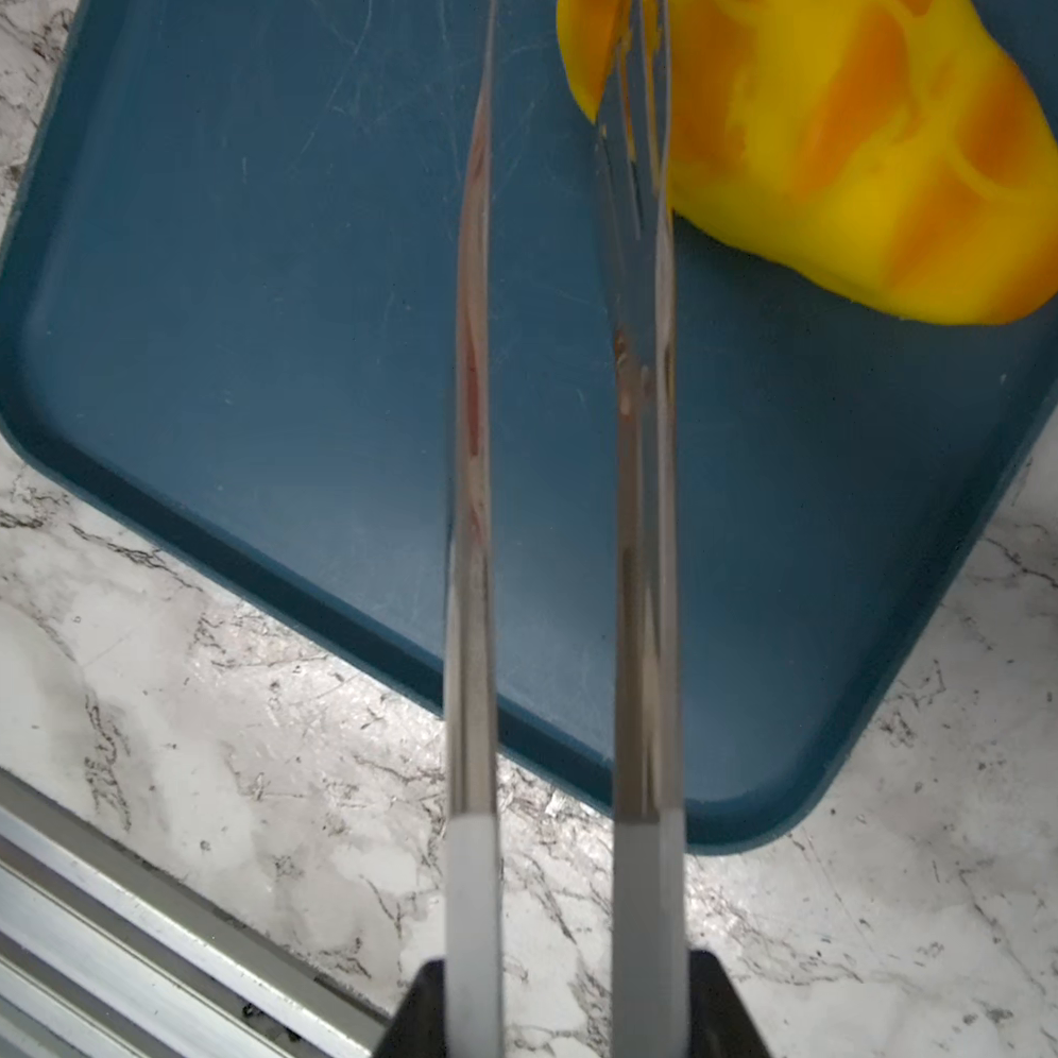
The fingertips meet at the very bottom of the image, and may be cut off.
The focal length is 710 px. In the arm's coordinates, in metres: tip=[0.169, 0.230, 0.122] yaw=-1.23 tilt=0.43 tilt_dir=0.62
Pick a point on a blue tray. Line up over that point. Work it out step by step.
Blue tray: pixel (218, 323)
Going straight down, the gripper lands at: (568, 1006)
Error right in the image ≈ -0.116 m
Error up in the image ≈ 0.120 m
Image right, in the arm's axes = (cos(yaw), sin(yaw)) = (cos(-1.23), sin(-1.23)) = (0.334, -0.942)
Image up, in the arm's axes = (-sin(yaw), cos(yaw)) = (0.942, 0.334)
Move = error right × image right + error up × image up = -0.116 × (0.334, -0.942) + 0.120 × (0.942, 0.334) = (0.074, 0.149) m
Target = tip + move = (0.169, 0.230) + (0.074, 0.149) = (0.243, 0.379) m
Length of the move = √(0.074² + 0.149²) = 0.166 m
Lined up before the move (within 0.02 m)? 0.166 ≥ 0.02, so no
